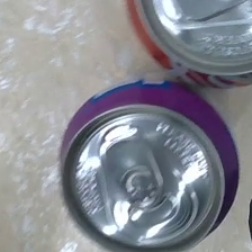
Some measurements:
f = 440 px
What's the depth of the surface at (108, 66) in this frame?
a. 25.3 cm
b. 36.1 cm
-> a
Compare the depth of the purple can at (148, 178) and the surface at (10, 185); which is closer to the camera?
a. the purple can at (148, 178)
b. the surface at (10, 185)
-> a
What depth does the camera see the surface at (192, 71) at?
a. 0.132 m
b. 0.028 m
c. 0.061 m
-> a
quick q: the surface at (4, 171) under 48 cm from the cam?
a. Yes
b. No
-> a
